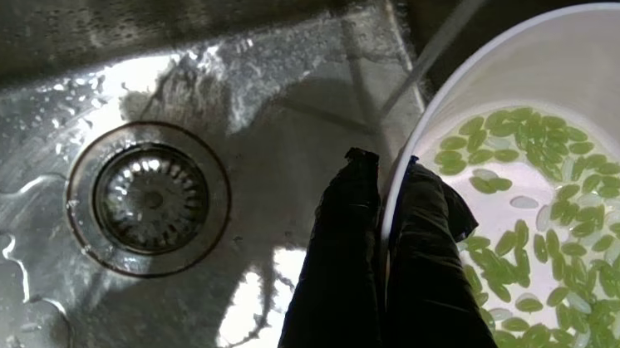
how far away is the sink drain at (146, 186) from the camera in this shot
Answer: 40.7 cm from the camera.
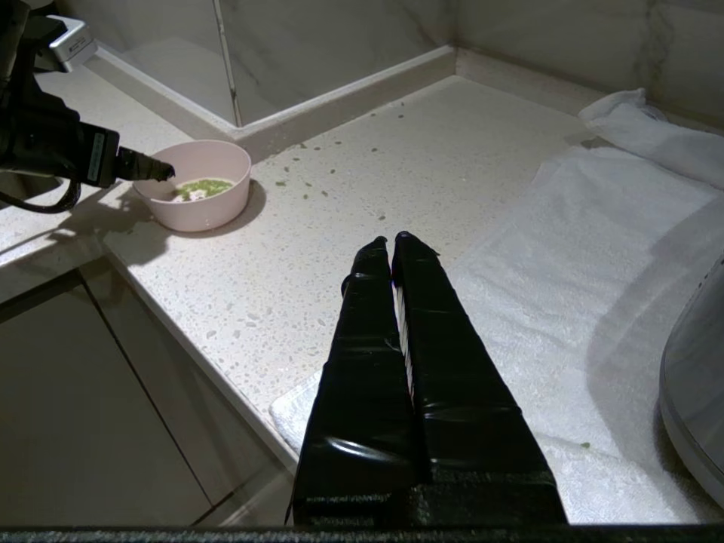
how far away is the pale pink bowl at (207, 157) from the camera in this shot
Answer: 55.6 cm from the camera.
